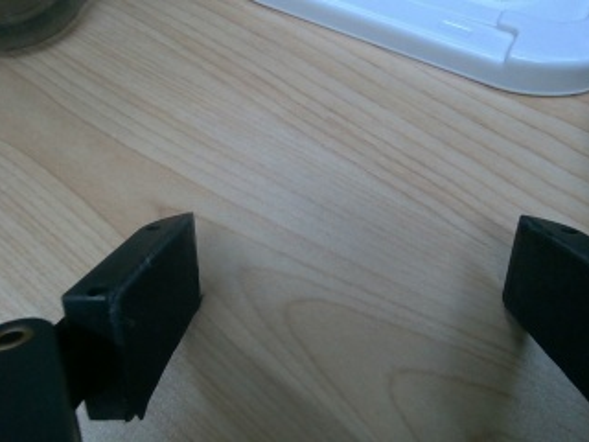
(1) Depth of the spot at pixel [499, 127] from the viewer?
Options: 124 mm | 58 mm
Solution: 124 mm
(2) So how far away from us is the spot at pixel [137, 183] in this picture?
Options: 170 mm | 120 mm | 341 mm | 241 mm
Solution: 120 mm
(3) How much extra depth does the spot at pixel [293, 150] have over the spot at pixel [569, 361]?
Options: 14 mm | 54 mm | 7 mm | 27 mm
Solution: 54 mm
